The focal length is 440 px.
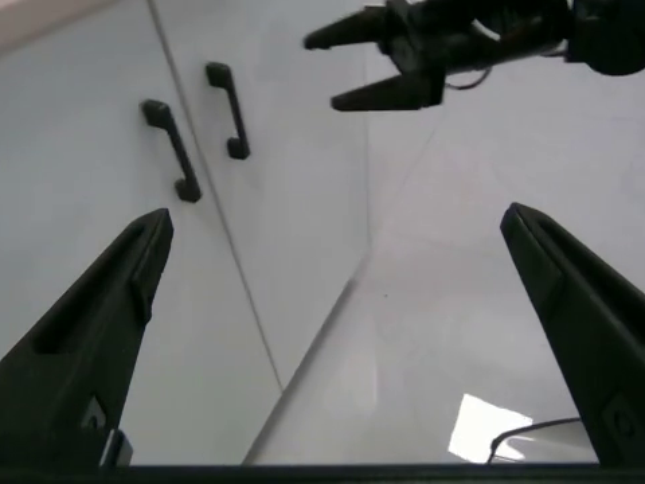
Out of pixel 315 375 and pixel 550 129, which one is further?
pixel 550 129

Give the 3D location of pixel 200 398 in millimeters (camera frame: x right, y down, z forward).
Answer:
(-154, 197, 542)

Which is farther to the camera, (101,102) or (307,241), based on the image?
(307,241)

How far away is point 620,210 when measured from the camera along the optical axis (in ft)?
3.63

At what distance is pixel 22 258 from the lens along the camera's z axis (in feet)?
1.01

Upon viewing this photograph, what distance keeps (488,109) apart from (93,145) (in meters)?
1.47

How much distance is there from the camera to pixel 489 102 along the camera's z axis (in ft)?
5.15

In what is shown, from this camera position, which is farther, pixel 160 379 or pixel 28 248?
pixel 160 379

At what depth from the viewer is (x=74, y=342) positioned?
8.2 centimetres

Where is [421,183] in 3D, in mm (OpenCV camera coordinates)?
(292, -173, 1313)

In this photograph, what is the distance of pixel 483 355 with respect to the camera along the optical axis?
0.90m

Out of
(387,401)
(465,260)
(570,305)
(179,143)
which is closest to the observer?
(570,305)

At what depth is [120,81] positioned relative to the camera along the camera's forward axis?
34.9 cm

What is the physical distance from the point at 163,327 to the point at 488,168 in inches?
44.14

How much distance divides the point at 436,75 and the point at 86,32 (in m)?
0.26

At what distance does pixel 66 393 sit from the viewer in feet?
0.23

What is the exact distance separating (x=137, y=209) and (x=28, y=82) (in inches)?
5.31

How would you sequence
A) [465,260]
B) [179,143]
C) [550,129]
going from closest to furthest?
1. [179,143]
2. [465,260]
3. [550,129]

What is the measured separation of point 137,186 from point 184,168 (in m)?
0.04

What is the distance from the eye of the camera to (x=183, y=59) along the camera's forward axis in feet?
1.32

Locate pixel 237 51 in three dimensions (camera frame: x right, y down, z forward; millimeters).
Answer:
(-92, -204, 467)

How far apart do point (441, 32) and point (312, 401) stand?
72.5 centimetres

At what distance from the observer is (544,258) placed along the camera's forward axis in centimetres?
10.8
